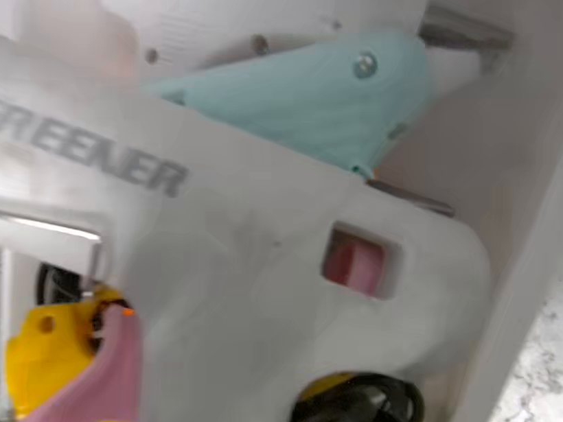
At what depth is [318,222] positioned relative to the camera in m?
0.10

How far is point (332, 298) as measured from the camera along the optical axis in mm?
96

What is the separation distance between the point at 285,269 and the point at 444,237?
33 millimetres

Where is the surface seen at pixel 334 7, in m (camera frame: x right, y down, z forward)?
(0.012, -0.050, 0.134)

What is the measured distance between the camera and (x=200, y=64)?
14.6 cm

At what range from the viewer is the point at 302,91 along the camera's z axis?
0.12 m

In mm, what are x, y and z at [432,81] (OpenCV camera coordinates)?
(34, -28, 124)

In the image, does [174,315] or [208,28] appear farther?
[208,28]

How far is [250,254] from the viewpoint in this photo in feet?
0.30

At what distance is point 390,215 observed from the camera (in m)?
0.10

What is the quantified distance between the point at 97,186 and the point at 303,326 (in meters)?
0.05

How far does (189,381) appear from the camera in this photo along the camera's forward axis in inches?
3.47

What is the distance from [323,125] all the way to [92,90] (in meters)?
0.06

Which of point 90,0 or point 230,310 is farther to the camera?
point 90,0

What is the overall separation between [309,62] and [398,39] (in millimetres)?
21

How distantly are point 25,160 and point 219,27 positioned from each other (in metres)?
0.08

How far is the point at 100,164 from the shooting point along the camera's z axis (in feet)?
0.28

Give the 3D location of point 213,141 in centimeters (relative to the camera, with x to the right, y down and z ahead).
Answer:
(-1.4, -1.3, 9.1)

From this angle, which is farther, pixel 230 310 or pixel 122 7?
pixel 122 7

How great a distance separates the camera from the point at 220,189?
0.09m

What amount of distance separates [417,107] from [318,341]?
0.06 m
